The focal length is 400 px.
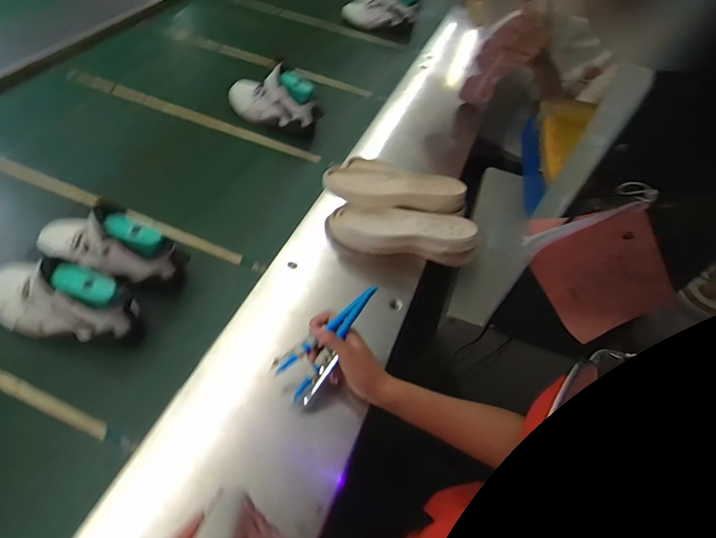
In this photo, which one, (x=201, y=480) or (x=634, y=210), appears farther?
(x=201, y=480)

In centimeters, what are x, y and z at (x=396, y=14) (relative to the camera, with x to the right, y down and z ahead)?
(11.6, -76.0, 121.2)

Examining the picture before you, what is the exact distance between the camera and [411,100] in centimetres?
104.1

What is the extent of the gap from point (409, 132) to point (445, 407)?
0.820m

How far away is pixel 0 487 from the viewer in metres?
0.521

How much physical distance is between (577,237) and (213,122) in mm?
794

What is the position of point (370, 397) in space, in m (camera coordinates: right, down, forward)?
(0.016, 0.162, 0.508)

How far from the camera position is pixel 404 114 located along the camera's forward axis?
1075mm

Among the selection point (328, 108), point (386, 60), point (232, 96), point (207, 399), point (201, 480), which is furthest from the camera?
point (386, 60)

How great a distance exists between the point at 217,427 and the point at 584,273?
496 millimetres

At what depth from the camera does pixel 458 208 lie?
0.698 m

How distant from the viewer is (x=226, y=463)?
1.618ft

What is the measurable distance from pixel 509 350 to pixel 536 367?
0.061m

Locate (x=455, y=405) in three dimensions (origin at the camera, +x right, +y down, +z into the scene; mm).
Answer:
(122, 171, 508)

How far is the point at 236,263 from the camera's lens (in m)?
0.691

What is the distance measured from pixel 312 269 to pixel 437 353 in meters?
0.308

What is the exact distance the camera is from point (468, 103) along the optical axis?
99.2cm

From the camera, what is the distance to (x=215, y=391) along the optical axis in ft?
1.772

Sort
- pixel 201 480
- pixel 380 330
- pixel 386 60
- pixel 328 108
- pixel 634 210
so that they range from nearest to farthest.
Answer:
pixel 634 210 → pixel 201 480 → pixel 380 330 → pixel 328 108 → pixel 386 60

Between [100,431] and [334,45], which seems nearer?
[100,431]

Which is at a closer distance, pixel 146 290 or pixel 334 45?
pixel 146 290

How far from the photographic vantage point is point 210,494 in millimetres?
471

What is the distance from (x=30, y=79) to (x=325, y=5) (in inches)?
40.74
